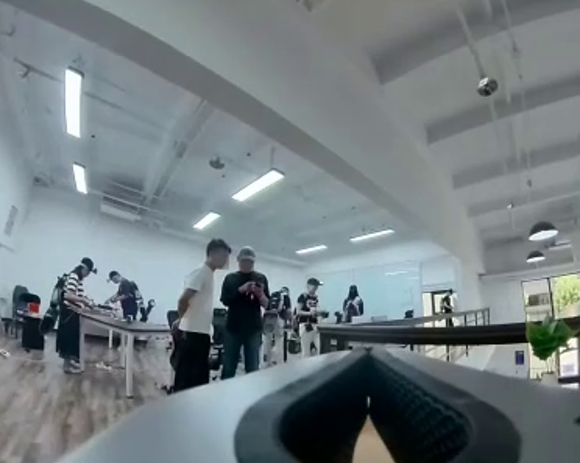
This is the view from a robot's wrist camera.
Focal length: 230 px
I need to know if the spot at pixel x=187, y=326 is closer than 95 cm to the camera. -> No
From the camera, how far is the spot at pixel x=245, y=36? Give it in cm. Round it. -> 124
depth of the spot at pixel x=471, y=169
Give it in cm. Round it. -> 362
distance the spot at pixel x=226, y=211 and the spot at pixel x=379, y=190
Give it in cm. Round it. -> 508
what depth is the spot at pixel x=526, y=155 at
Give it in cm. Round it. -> 268
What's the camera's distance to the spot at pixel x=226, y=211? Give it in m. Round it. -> 6.44
